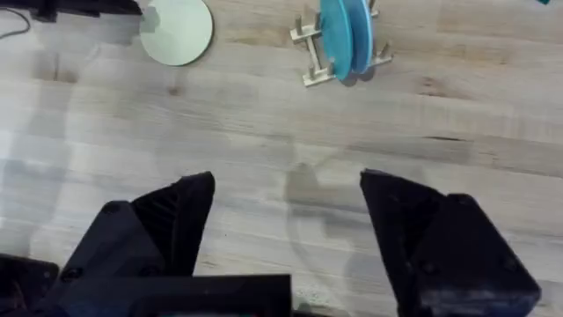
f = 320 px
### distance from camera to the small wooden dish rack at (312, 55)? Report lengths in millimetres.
466 mm

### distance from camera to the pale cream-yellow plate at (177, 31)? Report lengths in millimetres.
492 mm

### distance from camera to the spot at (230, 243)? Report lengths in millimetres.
482 mm

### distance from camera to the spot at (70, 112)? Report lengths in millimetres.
512 mm

